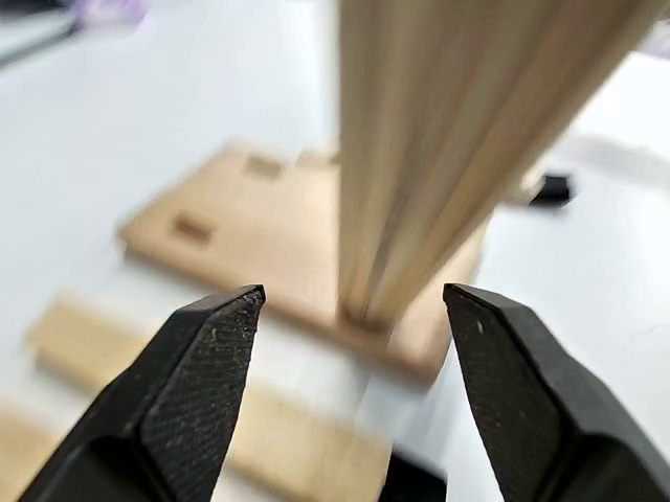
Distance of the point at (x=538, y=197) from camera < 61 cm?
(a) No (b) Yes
(b) Yes
